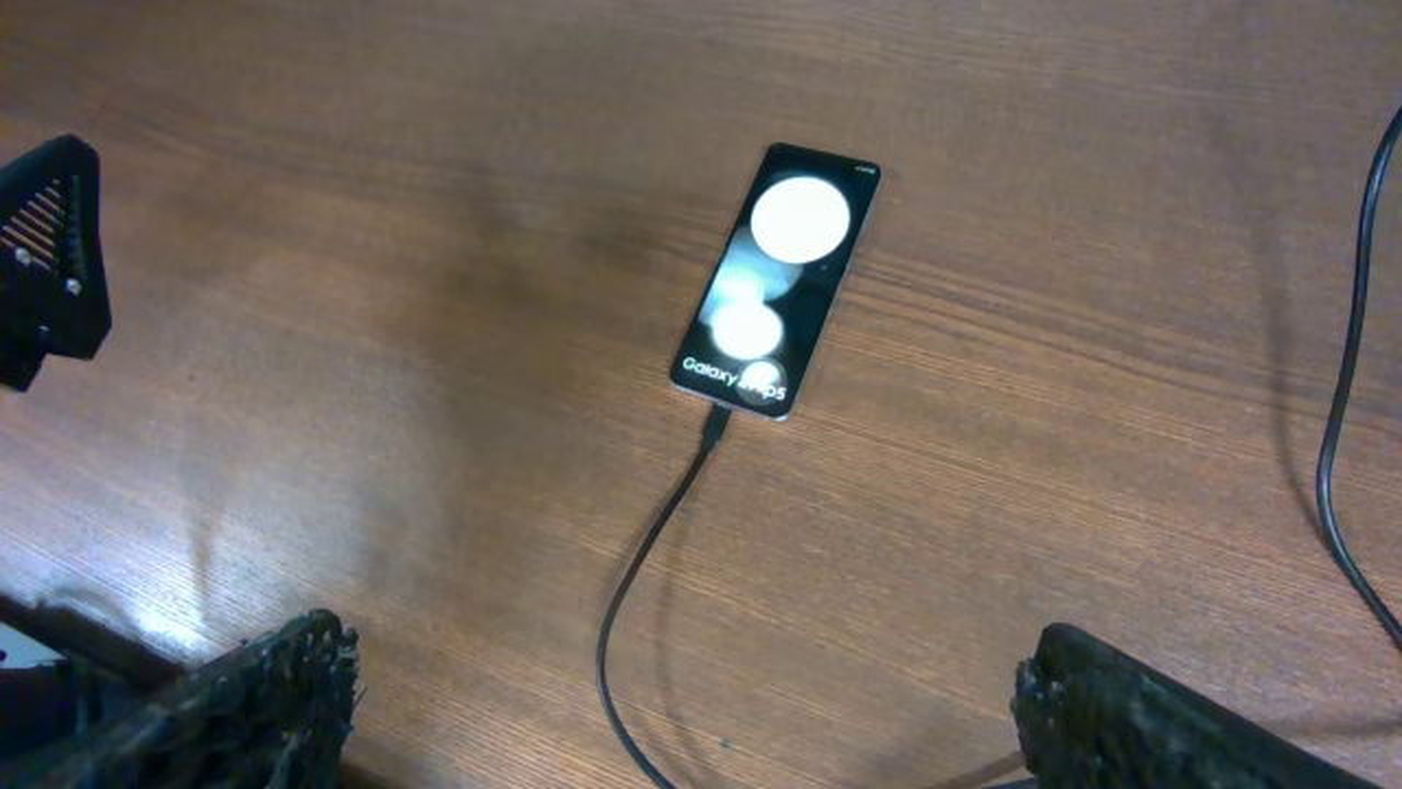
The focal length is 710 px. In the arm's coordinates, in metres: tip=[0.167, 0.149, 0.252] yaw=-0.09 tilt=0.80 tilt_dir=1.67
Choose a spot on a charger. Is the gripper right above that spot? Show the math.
Charger: pixel (715, 428)
Going straight down, the gripper lands at: (797, 656)
Gap right in the image ≈ -0.040 m
Gap up in the image ≈ 0.116 m
Image right, in the arm's axes = (cos(yaw), sin(yaw)) = (cos(-0.09), sin(-0.09)) = (0.996, -0.090)
Image up, in the arm's axes = (-sin(yaw), cos(yaw)) = (0.090, 0.996)
Move = gap right × image right + gap up × image up = -0.040 × (0.996, -0.090) + 0.116 × (0.090, 0.996) = (-0.029, 0.119) m
Target = tip + move = (0.167, 0.149) + (-0.029, 0.119) = (0.138, 0.268) m
Length of the move = √((-0.029)² + 0.119²) = 0.122 m
Lined up (within 0.02 m)? 0.122 ≥ 0.02, so no
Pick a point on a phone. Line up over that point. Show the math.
Phone: pixel (776, 279)
Going straight down, the gripper lands at: (797, 656)
Gap right in the image ≈ -0.004 m
Gap up in the image ≈ 0.202 m
Image right, in the arm's axes = (cos(yaw), sin(yaw)) = (cos(-0.09), sin(-0.09)) = (0.996, -0.090)
Image up, in the arm's axes = (-sin(yaw), cos(yaw)) = (0.090, 0.996)
Move = gap right × image right + gap up × image up = -0.004 × (0.996, -0.090) + 0.202 × (0.090, 0.996) = (0.014, 0.202) m
Target = tip + move = (0.167, 0.149) + (0.014, 0.202) = (0.181, 0.351) m
Length of the move = √(0.014² + 0.202²) = 0.202 m
Lined up to begin with (within 0.02 m)? 0.202 ≥ 0.02, so no
